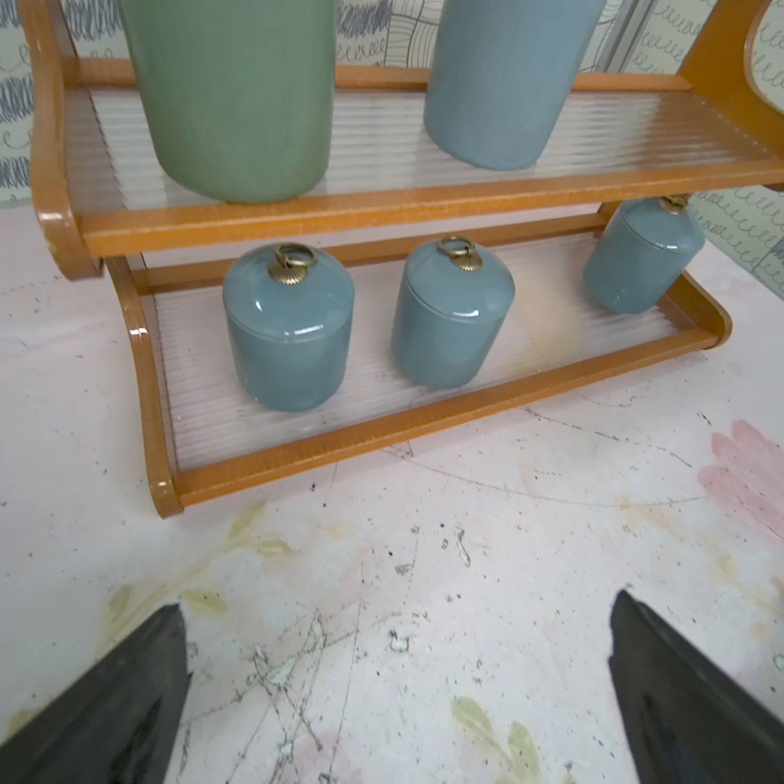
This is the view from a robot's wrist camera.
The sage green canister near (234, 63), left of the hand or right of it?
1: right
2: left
2

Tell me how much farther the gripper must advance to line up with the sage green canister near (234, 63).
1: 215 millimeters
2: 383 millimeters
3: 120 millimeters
3

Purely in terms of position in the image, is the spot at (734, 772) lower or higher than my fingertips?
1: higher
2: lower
2

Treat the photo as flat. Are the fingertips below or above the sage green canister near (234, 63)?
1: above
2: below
2

